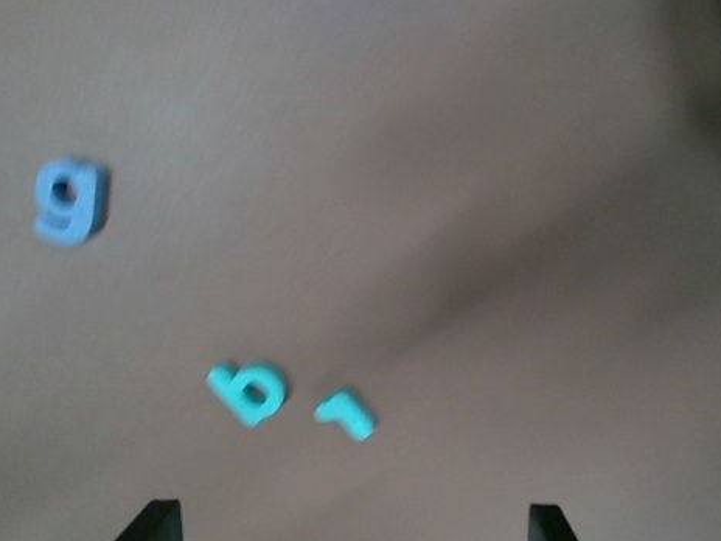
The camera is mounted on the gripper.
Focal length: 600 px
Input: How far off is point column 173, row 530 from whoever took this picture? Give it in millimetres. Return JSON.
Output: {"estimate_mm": 146}
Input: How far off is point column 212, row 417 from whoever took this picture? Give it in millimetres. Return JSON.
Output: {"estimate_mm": 280}
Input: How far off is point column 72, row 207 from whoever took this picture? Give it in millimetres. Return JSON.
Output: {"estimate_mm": 250}
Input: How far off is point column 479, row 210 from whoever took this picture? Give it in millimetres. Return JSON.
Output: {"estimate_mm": 247}
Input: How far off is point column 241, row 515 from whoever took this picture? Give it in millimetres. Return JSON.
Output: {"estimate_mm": 295}
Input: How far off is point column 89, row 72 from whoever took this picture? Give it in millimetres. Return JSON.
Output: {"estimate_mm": 242}
